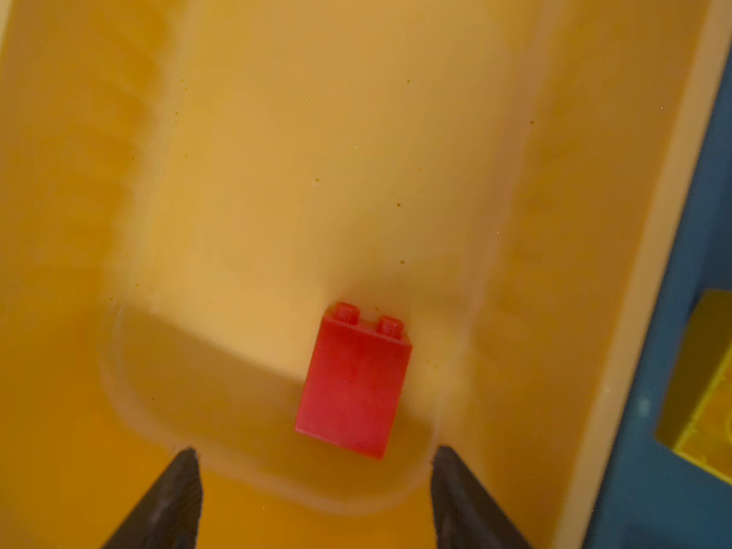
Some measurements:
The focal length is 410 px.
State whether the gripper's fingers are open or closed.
The gripper's fingers are open, with a gap between them.
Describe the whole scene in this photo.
A red toy brick with studs lies inside a yellow-orange plastic container, seen from above. Two dark gripper fingers reach in from the bottom edge. At the right, outside the container, part of a yellow object sits on a blue surface.
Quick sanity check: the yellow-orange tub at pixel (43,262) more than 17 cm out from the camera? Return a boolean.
False
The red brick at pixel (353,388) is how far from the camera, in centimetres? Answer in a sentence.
It's roughly 14.1 cm from the lens.
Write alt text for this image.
A robot gripper's dark fingers hover near a red toy brick in a yellow-orange plastic container.
